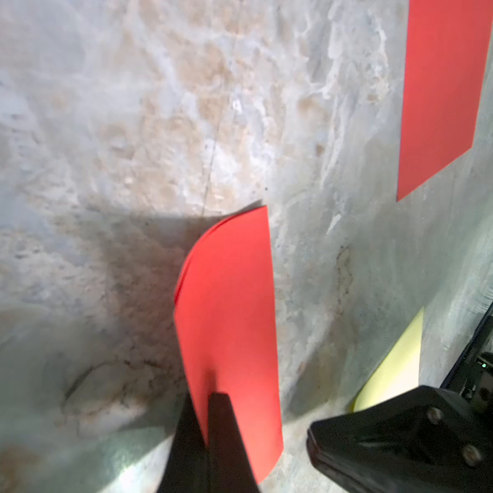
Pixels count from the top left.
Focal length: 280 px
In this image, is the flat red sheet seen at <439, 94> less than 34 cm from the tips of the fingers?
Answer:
yes
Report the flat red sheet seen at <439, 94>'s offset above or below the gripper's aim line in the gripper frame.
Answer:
9.2 cm up
